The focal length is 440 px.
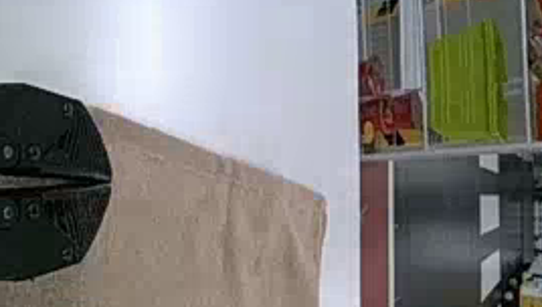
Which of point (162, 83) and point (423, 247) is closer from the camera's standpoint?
point (162, 83)

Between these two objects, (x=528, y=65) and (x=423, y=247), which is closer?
(x=528, y=65)

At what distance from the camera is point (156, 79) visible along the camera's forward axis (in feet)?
0.89

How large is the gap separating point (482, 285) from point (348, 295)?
6308 millimetres

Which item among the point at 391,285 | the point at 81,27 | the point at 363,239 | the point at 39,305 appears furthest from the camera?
the point at 391,285

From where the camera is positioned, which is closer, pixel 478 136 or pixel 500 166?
pixel 478 136

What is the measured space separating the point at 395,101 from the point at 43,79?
1.43 metres

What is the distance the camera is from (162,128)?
274 mm

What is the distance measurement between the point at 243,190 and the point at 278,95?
0.10 m

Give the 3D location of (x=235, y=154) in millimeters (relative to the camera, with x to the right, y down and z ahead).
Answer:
(-27, 1, 333)

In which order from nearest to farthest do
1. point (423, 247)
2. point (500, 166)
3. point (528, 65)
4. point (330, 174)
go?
point (330, 174) < point (528, 65) < point (423, 247) < point (500, 166)

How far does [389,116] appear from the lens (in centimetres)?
152.8

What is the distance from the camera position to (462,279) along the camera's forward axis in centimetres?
488.8

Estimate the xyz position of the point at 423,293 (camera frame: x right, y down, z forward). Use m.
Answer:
(1.281, 1.185, 3.645)

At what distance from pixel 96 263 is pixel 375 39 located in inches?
84.18

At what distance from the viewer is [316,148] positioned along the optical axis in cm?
43.7

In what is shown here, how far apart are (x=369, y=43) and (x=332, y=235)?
1875 mm

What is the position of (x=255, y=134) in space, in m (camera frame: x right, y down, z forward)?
(-0.013, -0.015, 0.356)

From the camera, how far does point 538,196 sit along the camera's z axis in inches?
454.47

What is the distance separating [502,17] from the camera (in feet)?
6.23

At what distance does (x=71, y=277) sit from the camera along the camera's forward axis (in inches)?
8.34

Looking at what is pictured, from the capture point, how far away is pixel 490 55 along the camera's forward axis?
130.6cm

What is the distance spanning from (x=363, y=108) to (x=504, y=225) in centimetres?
765.5
